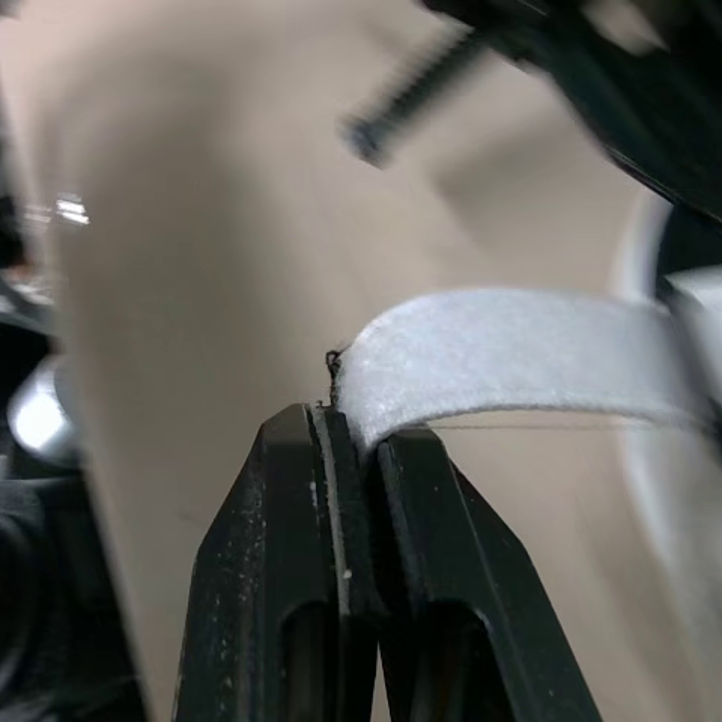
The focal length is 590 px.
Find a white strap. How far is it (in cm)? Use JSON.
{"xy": [512, 363], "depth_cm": 7.6}
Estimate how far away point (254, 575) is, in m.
0.059
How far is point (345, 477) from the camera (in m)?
0.068
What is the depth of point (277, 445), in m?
0.071
